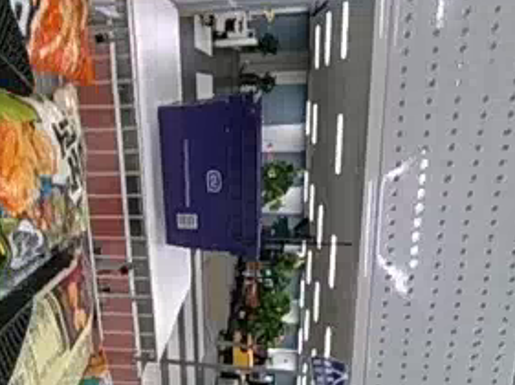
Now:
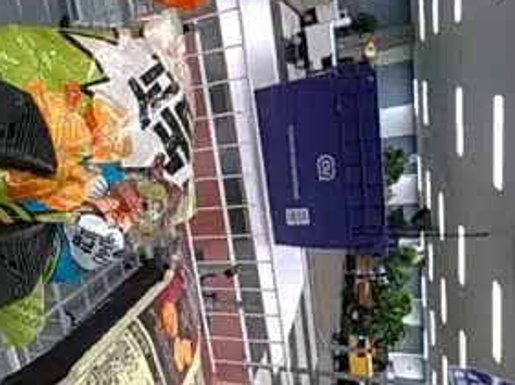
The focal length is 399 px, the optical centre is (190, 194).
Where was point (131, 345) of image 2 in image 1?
[45, 307]
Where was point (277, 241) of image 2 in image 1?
[168, 241]
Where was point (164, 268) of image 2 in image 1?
[69, 258]
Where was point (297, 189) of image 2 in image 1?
[189, 198]
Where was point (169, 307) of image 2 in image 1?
[72, 285]
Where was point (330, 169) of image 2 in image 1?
[217, 182]
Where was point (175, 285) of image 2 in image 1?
[77, 271]
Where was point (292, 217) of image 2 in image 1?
[182, 221]
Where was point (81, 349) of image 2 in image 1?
[14, 307]
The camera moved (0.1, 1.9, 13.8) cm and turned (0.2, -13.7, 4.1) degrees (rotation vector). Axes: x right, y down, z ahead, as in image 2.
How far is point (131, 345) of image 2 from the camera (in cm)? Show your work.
Same point in image 1: (45, 307)
Lens distortion: small
Without the rotation = (45, 307) rotated by (-0.2, 13.7, -4.1) degrees = (154, 309)
Disparity in y = 309 - 345 = -36 px
Pixels from centre = 309 - 194 = 115 px
Depth = (focal length * move down - pixels from centre * move ahead) / disparity = (399 * 1.9 - 115 * 13.8) / (-36) = (758.1 - 1587) / (-36) = -828.9 / (-36) = 23.0 cm
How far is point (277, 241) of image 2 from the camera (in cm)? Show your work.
Same point in image 1: (168, 241)
Lens distortion: small
Without the rotation = (168, 241) rotated by (-0.2, 13.7, -4.1) degrees = (268, 241)
Disparity in x = 268 - 277 = -9 px, too small to triangulate
Depth ~ 125.3 cm
